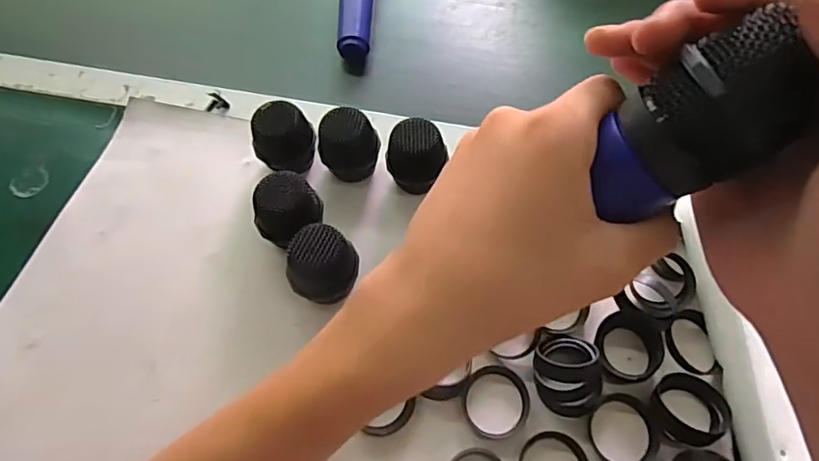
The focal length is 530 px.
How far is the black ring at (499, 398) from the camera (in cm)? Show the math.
Edge pixels: (495, 364), (495, 441)
Real size ≈ 5.0 cm
Size in the image = 441 - 364 = 77 px
Depth = focal length × real size / size in the image = 530 × 5.0 / 77 = 34.4 cm
